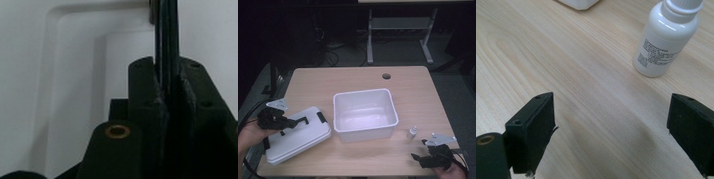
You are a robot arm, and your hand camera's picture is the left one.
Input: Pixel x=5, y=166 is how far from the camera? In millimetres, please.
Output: 130 millimetres from the camera.
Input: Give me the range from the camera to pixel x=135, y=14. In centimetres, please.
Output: Roughly 14.6 centimetres from the viewpoint.
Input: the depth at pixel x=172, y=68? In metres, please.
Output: Its depth is about 0.095 metres.
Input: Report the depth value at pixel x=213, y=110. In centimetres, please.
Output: That's 7.4 centimetres.
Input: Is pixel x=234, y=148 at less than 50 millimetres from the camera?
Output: no
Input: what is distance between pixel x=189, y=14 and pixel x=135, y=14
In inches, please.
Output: Close to 1.0 inches.
